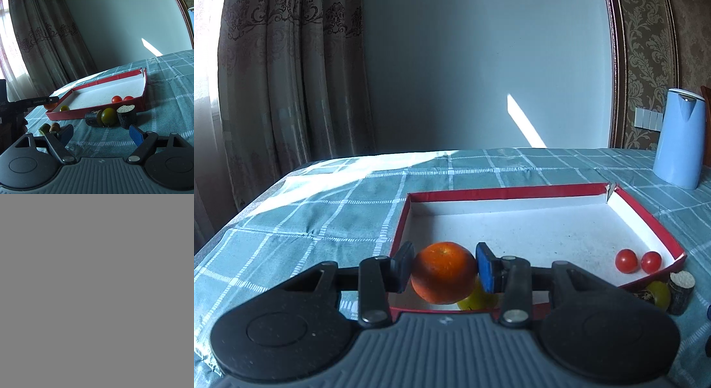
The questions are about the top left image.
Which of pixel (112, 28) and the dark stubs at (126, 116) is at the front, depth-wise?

The dark stubs at (126, 116).

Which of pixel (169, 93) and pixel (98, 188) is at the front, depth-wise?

Pixel (98, 188).

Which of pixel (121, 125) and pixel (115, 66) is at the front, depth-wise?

Pixel (121, 125).

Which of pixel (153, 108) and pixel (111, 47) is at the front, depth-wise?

Pixel (153, 108).

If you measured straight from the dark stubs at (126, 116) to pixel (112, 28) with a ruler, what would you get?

~1192 mm.

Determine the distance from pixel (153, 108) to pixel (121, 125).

~76 mm.

